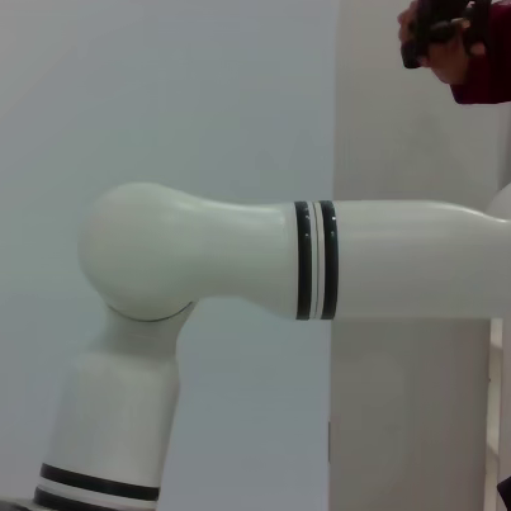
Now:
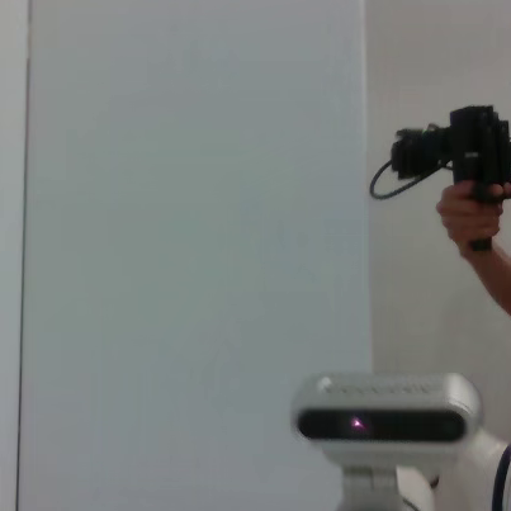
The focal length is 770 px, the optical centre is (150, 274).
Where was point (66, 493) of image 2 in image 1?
[13, 307]
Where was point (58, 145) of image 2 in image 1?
out of view
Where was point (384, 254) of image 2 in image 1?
[352, 66]
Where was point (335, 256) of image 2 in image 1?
[298, 55]
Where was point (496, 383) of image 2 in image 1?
[453, 201]
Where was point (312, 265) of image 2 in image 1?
[273, 65]
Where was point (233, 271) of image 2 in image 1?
[188, 73]
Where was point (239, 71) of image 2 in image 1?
out of view
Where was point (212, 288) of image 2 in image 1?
[164, 91]
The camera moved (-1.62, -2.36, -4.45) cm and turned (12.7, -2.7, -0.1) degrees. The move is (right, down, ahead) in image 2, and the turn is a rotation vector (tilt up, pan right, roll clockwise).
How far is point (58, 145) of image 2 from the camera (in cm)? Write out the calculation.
Same point in image 1: out of view, so can't triangulate
Depth by eye ≈ 87.3 cm
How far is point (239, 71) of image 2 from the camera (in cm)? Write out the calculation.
Same point in image 1: out of view, so can't triangulate
Depth by eye ≈ 85.3 cm
